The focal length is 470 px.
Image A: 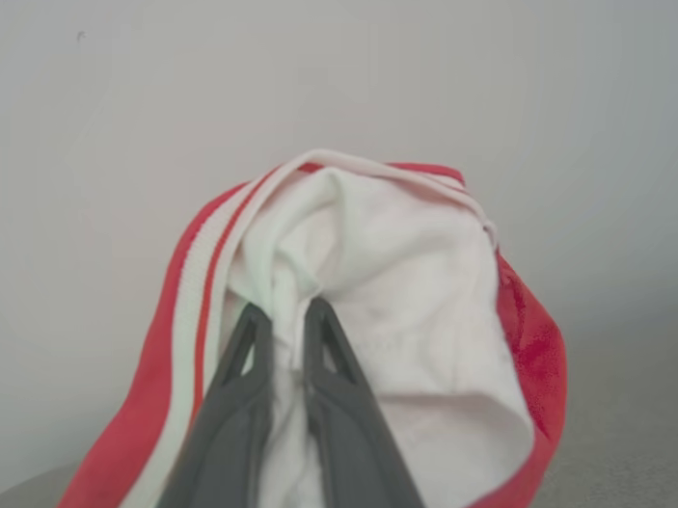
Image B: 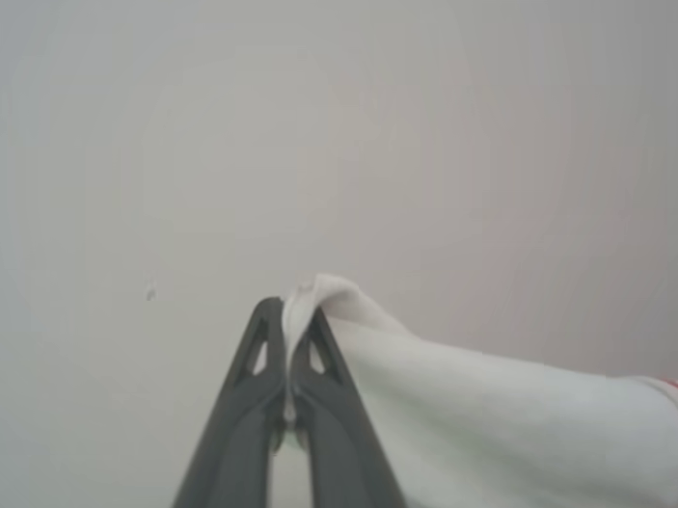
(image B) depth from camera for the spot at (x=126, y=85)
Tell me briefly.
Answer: Somewhere near 13.3 in.
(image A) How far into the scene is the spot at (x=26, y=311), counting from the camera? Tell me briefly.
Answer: The depth is 17.4 in.
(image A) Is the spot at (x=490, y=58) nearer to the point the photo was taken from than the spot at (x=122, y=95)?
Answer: no
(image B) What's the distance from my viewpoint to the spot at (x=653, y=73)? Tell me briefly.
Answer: I'd estimate 16.4 in.
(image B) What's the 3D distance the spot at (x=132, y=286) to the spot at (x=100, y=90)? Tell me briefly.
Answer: Roughly 6.2 in.
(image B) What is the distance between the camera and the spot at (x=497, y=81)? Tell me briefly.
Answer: Approximately 15.6 in.
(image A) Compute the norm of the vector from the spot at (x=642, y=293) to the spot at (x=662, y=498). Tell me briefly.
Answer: Somewhere around 12.9 in.
